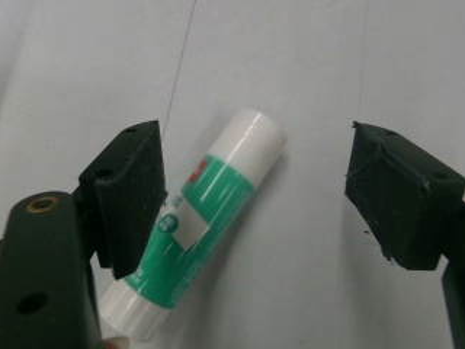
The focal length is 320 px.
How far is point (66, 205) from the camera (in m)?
0.069
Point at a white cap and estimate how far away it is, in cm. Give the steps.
Pixel: (249, 144)
Edges: (234, 166), (269, 118)
Size in pixels = sqrt((269 - 234)**2 + (166 - 118)**2) = 59 px
Physical size ~ 2.4 cm
Distance from the camera = focal length * physical size / size in pixels = 320 * 2.4 / 59 = 13.0 cm
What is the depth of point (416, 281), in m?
0.134
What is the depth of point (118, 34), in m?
0.165
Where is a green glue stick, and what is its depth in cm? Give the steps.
Pixel: (199, 211)
Edges: (118, 331), (265, 116)
Size in pixels = sqrt((265 - 118)**2 + (331 - 116)**2) = 260 px
Physical size ~ 9.5 cm
Distance from the camera = focal length * physical size / size in pixels = 320 * 9.5 / 260 = 11.7 cm
